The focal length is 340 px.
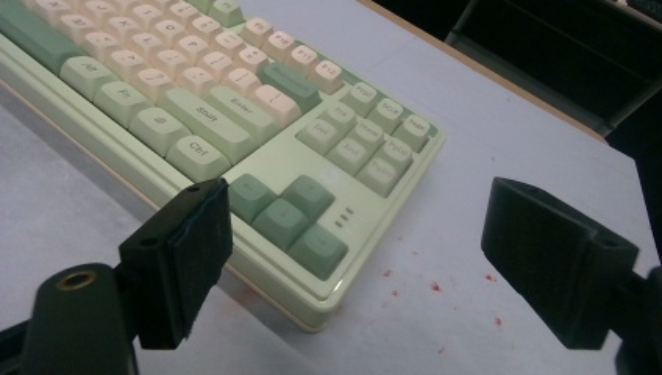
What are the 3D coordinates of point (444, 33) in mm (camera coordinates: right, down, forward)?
(524, -707, 1554)

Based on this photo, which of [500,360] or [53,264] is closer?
[53,264]

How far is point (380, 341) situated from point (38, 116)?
0.647 ft

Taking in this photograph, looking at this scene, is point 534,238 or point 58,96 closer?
point 534,238

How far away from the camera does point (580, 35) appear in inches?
50.74

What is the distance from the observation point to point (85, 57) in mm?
164

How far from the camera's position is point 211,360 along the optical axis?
12.4 centimetres

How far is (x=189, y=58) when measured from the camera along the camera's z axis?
0.631 feet

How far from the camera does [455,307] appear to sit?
17.5 cm

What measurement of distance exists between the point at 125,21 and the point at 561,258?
232mm

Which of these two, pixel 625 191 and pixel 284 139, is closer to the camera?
pixel 284 139

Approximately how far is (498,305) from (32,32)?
27.7cm

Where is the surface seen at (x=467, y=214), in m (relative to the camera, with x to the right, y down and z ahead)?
(0.092, 0.018, 0.227)

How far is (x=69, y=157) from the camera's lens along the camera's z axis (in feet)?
0.519

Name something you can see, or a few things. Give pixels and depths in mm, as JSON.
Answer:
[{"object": "arrow keys", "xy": [284, 219], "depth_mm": 139}]

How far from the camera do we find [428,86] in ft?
1.098

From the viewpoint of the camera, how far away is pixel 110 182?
157 millimetres

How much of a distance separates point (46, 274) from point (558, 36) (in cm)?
168.9
